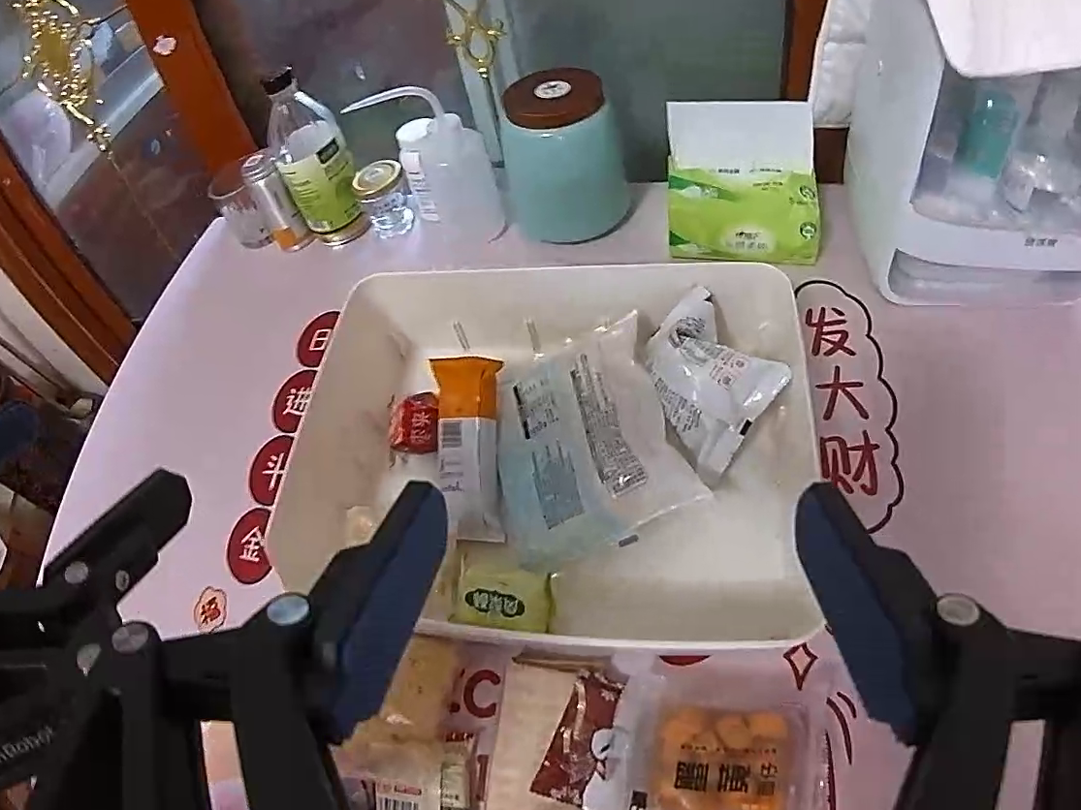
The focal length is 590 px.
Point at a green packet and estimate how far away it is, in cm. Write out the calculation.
Location: (717, 214)
Opposite edges: (667, 209), (820, 217)
Size in pixels = √((820 - 667)² + (217 - 209)²) = 153 px
Actual size ≈ 12.6 cm
Distance = focal length · actual size / size in pixels = 590 · 12.6 / 153 = 48.6 cm
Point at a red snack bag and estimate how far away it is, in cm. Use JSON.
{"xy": [416, 416], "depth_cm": 39.8}
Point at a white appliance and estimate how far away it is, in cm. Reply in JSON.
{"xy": [1019, 197], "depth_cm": 35.6}
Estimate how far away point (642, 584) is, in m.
0.344
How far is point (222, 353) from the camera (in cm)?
49.8
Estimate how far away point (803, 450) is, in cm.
32.0
